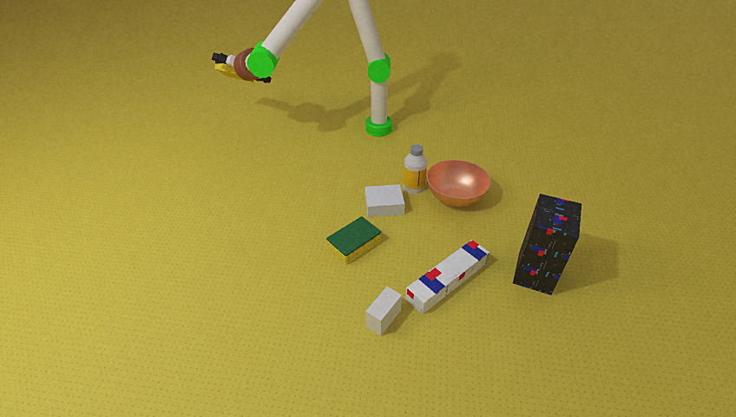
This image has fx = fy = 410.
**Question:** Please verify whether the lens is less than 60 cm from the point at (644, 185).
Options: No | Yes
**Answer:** No

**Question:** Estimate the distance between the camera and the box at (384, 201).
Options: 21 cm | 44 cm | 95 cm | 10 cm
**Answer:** 95 cm

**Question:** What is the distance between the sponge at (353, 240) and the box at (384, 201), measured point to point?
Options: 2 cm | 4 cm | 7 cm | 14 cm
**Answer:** 14 cm

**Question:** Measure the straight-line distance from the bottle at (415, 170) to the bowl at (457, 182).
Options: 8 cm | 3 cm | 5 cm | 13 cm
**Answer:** 13 cm

